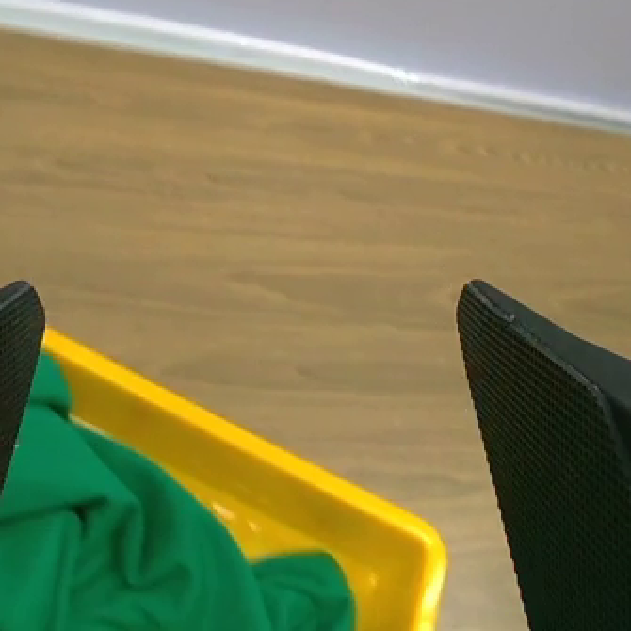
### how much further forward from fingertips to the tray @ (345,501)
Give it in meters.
0.046 m

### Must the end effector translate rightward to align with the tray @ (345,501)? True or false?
true

